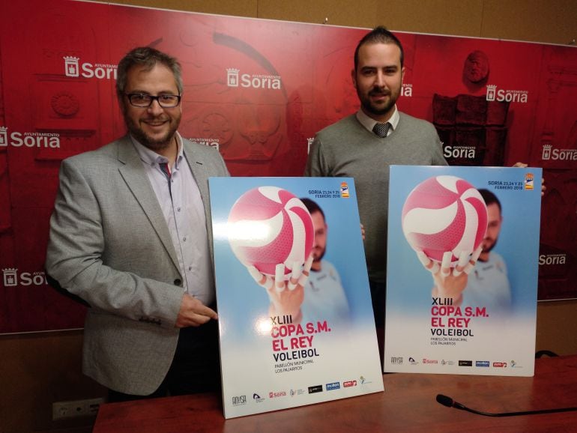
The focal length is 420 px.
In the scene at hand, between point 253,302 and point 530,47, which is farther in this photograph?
point 530,47

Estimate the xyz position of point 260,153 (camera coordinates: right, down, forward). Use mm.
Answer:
(-152, -338, 2289)

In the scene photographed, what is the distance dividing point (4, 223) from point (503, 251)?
2.18 meters

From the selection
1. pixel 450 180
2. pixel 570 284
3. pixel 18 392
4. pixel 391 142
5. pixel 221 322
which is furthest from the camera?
pixel 570 284

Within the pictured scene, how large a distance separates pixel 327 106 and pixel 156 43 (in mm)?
924

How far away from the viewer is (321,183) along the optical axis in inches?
50.8

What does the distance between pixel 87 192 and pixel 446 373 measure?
1241 millimetres

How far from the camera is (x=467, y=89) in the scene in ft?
8.16

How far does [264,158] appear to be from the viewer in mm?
2301

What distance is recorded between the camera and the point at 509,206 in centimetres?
135

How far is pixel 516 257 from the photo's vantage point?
134 cm

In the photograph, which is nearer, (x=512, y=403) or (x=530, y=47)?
(x=512, y=403)

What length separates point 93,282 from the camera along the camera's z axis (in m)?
1.25

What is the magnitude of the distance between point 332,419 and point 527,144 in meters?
2.27

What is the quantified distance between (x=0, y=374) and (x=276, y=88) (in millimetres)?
2084

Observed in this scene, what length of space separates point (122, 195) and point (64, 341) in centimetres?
134

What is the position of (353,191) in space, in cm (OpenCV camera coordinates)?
(20, -8, 132)

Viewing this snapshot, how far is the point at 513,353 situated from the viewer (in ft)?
4.33

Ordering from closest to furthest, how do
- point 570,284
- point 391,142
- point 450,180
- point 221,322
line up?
point 221,322 → point 450,180 → point 391,142 → point 570,284

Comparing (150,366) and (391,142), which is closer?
(150,366)

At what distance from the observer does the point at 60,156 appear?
6.74ft

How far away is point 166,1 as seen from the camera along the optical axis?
2104 mm

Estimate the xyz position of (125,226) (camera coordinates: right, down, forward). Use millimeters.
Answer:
(-511, 32, 1327)
